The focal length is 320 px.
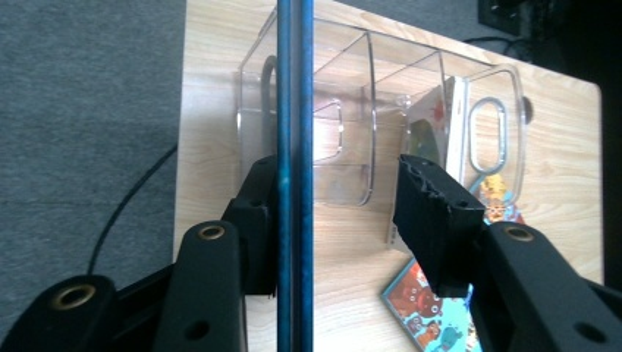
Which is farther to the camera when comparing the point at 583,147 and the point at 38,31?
the point at 38,31

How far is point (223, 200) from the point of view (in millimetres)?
325

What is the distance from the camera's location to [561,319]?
5.0 cm

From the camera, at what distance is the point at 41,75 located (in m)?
0.773

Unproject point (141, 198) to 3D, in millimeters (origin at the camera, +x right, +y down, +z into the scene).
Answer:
(-454, 63, 855)

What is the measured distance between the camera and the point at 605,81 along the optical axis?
1.243 meters

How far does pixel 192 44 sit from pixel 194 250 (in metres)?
0.306

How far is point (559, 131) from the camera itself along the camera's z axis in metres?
0.592

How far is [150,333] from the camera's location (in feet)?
0.207

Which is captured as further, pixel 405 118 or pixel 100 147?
pixel 100 147

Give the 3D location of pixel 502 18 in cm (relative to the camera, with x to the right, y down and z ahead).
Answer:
(96.4, -78.5, 157.3)

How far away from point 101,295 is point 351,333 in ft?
1.256

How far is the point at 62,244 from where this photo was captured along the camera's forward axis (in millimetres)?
779

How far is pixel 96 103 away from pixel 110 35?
7.33 inches

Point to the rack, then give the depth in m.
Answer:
(352, 110), 0.396 m

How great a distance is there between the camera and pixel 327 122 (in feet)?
1.251

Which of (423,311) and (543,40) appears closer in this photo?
(423,311)

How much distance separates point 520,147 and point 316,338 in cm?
29.6
